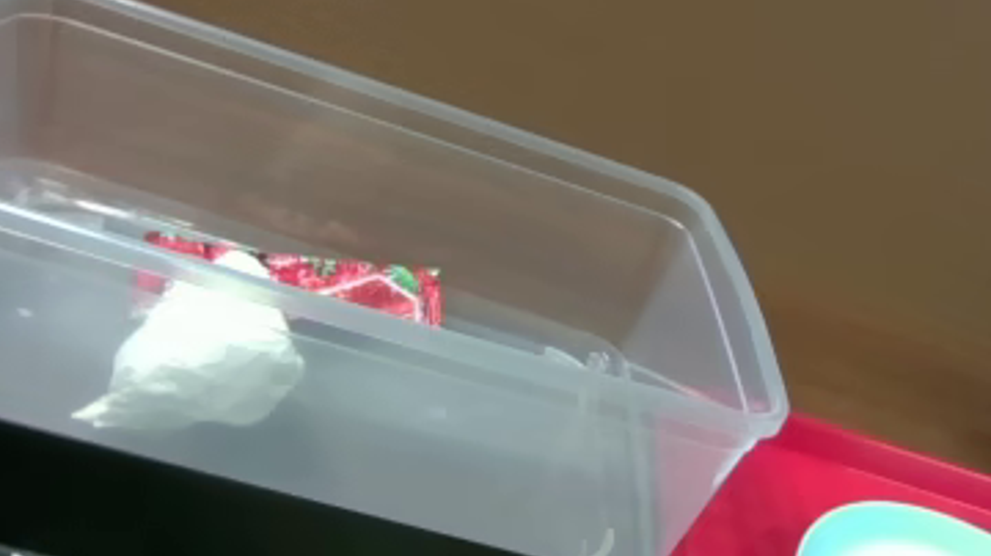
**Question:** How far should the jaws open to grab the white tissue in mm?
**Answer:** Approximately 53 millimetres

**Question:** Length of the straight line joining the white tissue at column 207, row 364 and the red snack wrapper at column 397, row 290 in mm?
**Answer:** Approximately 165 millimetres

